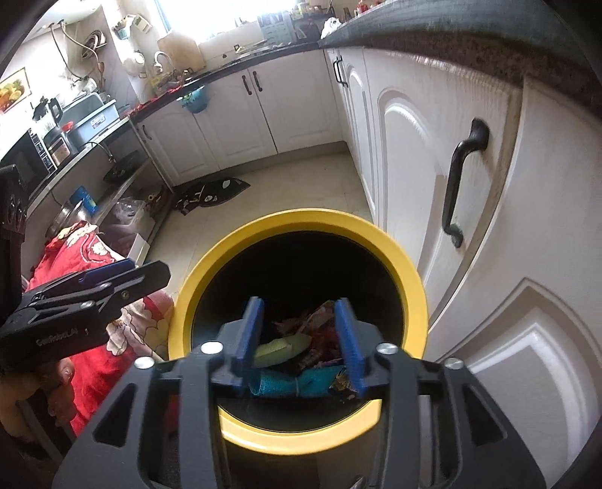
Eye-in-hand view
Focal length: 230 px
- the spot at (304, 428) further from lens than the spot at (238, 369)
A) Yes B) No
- A
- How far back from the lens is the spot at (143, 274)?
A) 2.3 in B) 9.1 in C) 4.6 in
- C
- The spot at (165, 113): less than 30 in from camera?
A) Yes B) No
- B
